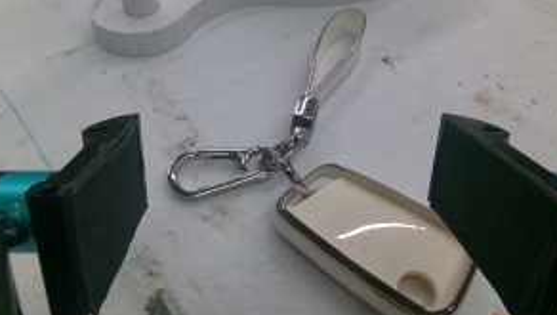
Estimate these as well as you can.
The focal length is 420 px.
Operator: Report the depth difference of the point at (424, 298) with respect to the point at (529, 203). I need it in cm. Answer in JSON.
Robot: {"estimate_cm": 5.8}
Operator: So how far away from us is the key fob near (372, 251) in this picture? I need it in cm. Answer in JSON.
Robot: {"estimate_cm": 14.7}
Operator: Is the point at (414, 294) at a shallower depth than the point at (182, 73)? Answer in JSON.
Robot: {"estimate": true}
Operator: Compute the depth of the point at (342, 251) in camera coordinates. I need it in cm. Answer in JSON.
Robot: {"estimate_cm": 14.7}
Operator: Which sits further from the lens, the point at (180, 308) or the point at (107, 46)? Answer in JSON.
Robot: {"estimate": "point at (107, 46)"}
